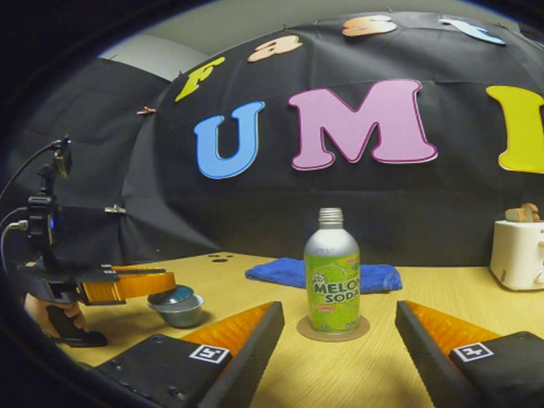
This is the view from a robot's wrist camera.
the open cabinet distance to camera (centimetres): Not in view
range to the bottle (centimetres): 24.2
pixel of the toaster: column 529, row 252
camera range to the blue towel (centimetres): 50.7
greater camera distance (the surface at column 382, row 194, the surface at column 224, row 142): surface at column 224, row 142
